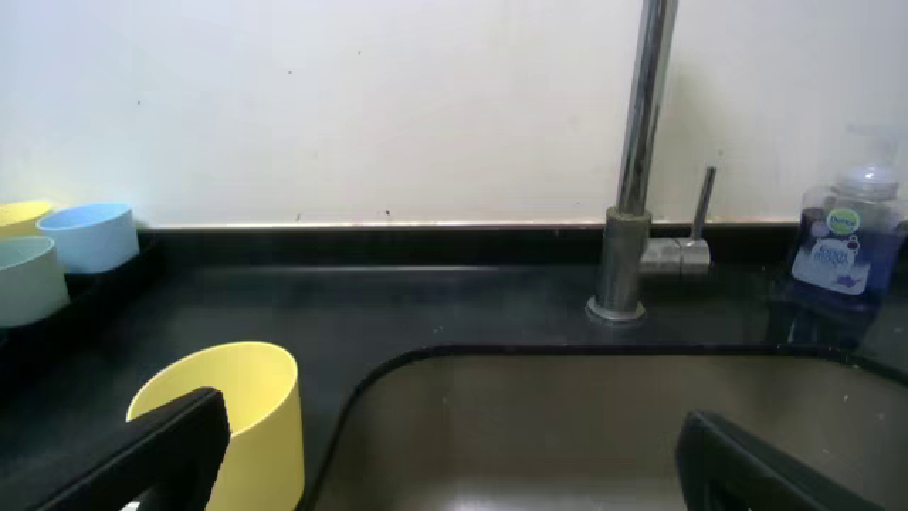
Suppose the yellow cup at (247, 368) gets towed away from the faucet. Which side of the yellow cup is at the back, left or right?

right

An arm moving in from the image's left side grabs the first object it reaches horizontally. Which is it, the yellow cup or the faucet?

the yellow cup

If you index the photo as a matrix with rows counted from the top, does the yellow cup sit in an earlier row than the faucet?

no

